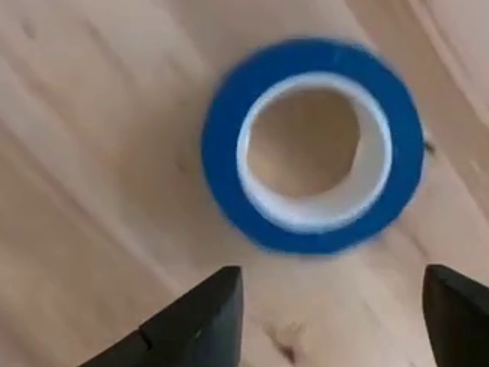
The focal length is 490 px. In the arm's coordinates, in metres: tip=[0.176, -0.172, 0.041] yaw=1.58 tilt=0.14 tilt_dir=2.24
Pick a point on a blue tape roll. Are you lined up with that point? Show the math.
Blue tape roll: at (312, 59)
Where the gripper would land: (318, 235)
Gap right in the image: about -0.003 m
Gap up in the image: about 0.049 m
Image right, in the arm's axes = (cos(yaw), sin(yaw)) = (cos(1.58), sin(1.58)) = (-0.009, 1.000)
Image up, in the arm's axes = (-sin(yaw), cos(yaw)) = (-1.000, -0.009)
Move = gap right * image right + gap up * image up = -0.003 * (-0.009, 1.000) + 0.049 * (-1.000, -0.009) = (-0.049, -0.003) m
Target = tip + move = (0.176, -0.172) + (-0.049, -0.003) = (0.127, -0.175) m
Length of the move = sqrt((-0.049)^2 + (-0.003)^2) = 0.049 m
Lined up (within 0.02 m)? 0.049 >= 0.02, so no
